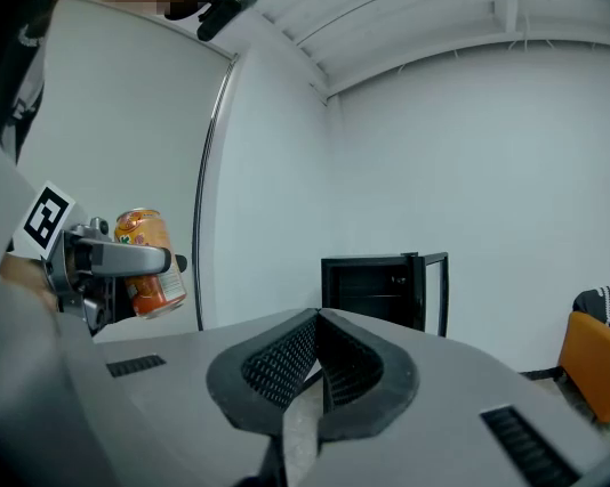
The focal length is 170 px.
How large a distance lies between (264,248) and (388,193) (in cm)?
103.5

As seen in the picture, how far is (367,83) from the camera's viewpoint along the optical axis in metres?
1.269

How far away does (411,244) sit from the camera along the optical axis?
1156 millimetres

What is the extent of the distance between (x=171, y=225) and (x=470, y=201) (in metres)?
1.862

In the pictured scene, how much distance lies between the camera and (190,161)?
2.769 ft

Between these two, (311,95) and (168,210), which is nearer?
(168,210)

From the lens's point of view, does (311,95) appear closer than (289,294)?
No

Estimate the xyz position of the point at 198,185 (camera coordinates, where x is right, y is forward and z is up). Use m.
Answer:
(-0.623, 0.886, 0.326)

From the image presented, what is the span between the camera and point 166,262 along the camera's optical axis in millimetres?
161

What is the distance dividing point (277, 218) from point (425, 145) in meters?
1.262

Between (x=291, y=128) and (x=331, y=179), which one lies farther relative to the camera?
(x=331, y=179)

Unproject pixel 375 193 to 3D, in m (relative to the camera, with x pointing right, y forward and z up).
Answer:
(0.581, 1.317, 0.413)

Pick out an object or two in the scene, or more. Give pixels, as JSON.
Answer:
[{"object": "can", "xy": [160, 293]}]

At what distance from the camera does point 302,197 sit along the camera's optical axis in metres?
1.204

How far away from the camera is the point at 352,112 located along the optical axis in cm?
139.6

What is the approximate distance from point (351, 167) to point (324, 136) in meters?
0.422

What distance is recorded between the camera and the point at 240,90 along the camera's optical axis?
803 millimetres

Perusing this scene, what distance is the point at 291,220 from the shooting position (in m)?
1.119
